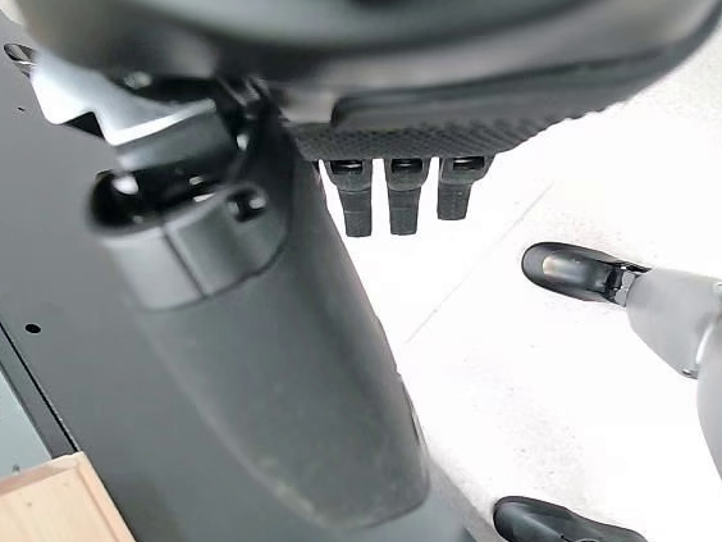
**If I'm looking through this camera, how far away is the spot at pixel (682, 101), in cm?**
48.1 centimetres.

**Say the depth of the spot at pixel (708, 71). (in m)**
0.472 metres.

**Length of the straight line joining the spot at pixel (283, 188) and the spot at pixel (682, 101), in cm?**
61.8 centimetres.

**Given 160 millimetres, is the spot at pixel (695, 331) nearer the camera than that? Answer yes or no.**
No.

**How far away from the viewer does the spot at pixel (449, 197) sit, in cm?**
15.4 centimetres.

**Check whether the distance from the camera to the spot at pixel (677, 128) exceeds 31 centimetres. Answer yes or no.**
Yes.

